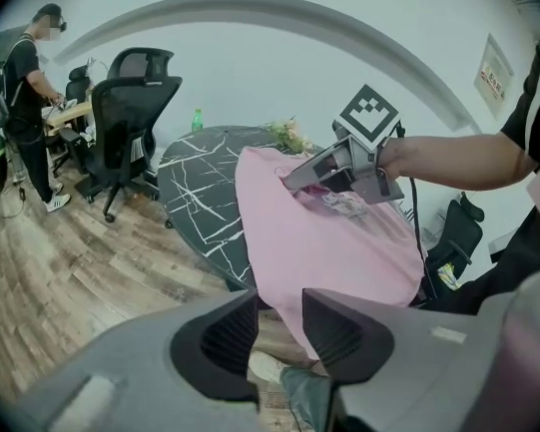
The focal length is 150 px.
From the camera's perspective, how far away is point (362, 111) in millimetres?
134

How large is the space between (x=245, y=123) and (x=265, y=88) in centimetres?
27.7

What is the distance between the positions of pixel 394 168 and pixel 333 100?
93.0cm

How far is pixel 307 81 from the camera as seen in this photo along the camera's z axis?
2.406ft

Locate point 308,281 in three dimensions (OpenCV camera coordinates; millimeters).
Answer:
(46, 79, 168)

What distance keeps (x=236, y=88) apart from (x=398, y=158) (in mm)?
1105

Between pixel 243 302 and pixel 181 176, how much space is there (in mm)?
251

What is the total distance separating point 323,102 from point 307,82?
6.41 inches

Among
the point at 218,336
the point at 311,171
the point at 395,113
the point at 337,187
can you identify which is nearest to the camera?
the point at 218,336

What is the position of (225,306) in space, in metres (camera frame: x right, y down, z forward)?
(-0.028, 0.055, 0.082)

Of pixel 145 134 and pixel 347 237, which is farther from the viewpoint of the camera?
pixel 145 134

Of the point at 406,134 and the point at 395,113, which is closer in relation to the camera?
the point at 395,113

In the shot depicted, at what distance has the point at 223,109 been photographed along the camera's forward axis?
0.932 m

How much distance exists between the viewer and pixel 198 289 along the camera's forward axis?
738 mm

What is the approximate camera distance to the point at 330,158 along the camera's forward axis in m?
0.190

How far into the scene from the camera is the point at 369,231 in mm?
279

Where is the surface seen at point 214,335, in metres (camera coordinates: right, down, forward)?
(-0.029, 0.061, 0.063)

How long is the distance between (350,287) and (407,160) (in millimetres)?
196

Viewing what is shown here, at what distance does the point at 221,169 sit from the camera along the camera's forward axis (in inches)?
11.89

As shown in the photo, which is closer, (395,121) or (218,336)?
(218,336)

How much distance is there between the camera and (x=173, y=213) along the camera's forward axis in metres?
0.190

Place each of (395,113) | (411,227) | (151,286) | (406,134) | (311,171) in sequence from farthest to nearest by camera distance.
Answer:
1. (406,134)
2. (151,286)
3. (411,227)
4. (311,171)
5. (395,113)

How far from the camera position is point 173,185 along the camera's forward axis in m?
0.229
